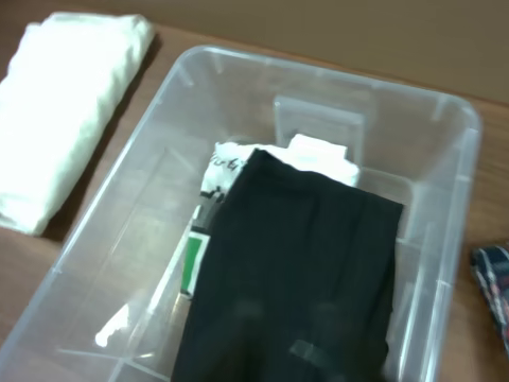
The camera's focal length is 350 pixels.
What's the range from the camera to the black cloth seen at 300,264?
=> 11.2 inches, roughly.
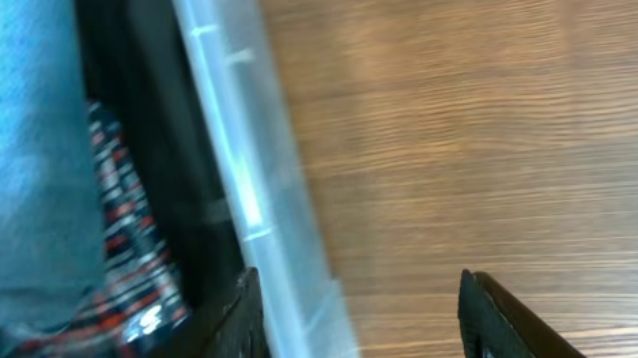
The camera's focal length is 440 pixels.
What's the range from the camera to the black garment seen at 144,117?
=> 9.6 inches, roughly.
